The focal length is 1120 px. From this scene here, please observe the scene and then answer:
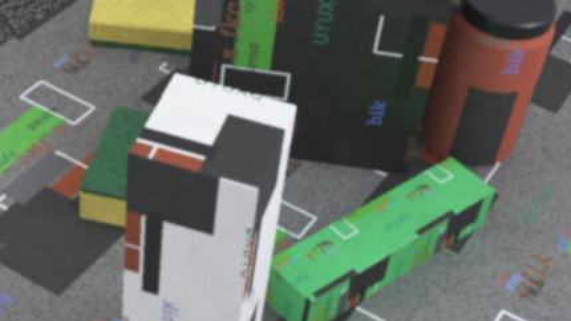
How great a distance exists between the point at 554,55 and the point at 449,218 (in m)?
0.302

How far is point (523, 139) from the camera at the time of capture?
949 mm

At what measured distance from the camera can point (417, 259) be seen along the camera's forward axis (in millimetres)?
816

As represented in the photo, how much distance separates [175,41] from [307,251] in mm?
281

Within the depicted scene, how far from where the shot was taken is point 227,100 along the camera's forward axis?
618mm

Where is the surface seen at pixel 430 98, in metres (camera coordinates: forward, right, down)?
(0.905, 0.116, -0.049)

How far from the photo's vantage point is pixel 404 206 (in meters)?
0.815

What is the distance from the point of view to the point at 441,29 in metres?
0.804

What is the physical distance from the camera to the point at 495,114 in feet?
2.862

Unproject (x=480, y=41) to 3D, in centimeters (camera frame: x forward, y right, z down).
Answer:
(83.5, 14.3, -8.7)

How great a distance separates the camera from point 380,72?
83.3 centimetres

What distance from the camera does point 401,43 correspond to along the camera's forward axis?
0.814 meters

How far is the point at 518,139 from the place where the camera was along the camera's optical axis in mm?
948

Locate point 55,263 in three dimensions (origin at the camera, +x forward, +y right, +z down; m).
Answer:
(0.782, -0.162, 0.072)
